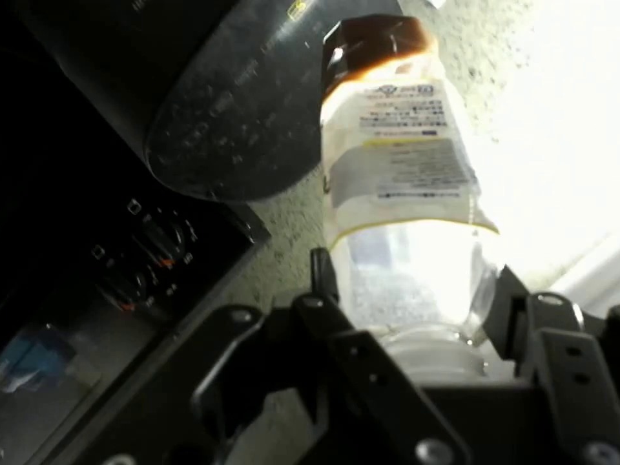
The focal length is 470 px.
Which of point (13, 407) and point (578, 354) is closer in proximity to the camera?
point (578, 354)

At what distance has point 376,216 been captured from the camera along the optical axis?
14.5cm

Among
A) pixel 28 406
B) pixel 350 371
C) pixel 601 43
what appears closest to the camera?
pixel 350 371

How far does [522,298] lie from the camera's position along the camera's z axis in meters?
0.131

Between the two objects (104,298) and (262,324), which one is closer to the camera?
(262,324)

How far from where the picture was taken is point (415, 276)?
0.139m

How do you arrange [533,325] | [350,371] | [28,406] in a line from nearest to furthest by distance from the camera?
[350,371] < [533,325] < [28,406]

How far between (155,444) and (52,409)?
0.633 m

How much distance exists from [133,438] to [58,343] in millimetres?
586

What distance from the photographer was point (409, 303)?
0.139m

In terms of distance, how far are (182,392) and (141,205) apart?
0.469 m

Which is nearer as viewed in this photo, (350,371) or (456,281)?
(350,371)

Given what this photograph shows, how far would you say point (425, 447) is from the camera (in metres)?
0.070

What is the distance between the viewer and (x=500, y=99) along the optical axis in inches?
22.08

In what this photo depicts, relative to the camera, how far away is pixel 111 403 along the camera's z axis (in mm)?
598

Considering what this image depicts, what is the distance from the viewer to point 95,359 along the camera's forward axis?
22.69 inches

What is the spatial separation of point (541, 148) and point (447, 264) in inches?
19.43

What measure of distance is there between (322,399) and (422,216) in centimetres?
6.5

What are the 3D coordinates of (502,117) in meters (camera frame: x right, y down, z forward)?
(0.230, -0.138, 0.564)

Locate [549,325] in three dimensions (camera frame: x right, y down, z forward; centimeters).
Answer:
(5.9, 2.3, 11.4)

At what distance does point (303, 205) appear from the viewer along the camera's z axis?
0.606 meters

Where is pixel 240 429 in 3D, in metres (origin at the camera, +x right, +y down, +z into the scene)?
(-0.017, 0.048, 0.115)
